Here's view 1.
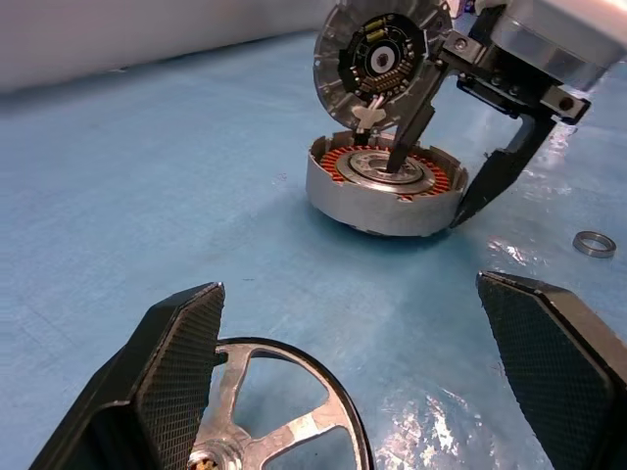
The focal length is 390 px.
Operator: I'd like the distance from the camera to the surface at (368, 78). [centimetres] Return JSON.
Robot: {"result_cm": 22.4}
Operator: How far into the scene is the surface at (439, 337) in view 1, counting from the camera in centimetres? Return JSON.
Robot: {"result_cm": 17.3}
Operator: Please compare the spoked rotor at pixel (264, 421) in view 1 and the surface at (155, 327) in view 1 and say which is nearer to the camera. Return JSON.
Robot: {"result": "surface at (155, 327) in view 1"}
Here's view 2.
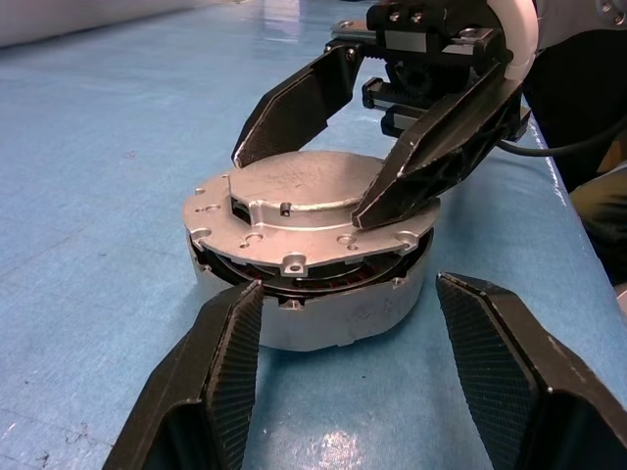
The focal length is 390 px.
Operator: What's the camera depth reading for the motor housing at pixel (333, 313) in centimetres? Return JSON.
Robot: {"result_cm": 11.7}
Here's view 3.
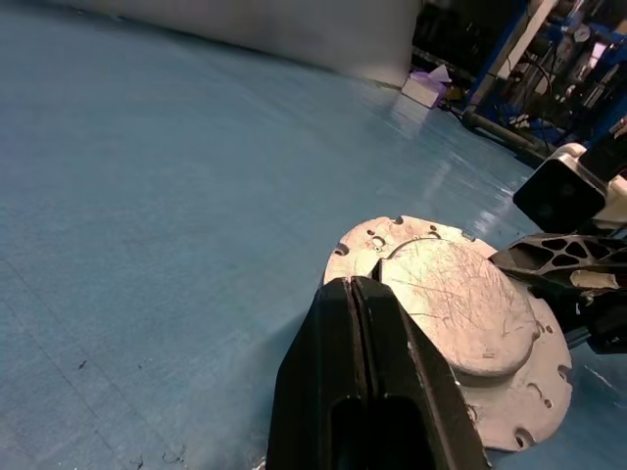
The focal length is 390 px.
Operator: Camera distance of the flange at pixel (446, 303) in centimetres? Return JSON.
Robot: {"result_cm": 11.2}
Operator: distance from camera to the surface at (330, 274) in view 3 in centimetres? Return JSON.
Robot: {"result_cm": 11.4}
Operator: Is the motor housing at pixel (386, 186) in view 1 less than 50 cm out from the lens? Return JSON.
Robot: {"result": true}
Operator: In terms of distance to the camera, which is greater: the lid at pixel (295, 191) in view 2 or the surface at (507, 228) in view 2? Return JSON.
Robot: {"result": "surface at (507, 228) in view 2"}
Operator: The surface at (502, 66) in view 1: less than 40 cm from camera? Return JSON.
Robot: {"result": true}
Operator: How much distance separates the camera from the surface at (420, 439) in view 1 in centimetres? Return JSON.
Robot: {"result_cm": 13.8}
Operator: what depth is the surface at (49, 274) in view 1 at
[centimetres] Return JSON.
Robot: {"result_cm": 19.5}
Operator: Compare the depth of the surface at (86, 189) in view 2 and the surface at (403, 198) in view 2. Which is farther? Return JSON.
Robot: {"result": "surface at (86, 189) in view 2"}
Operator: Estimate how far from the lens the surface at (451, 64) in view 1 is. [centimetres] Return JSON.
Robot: {"result_cm": 18.3}
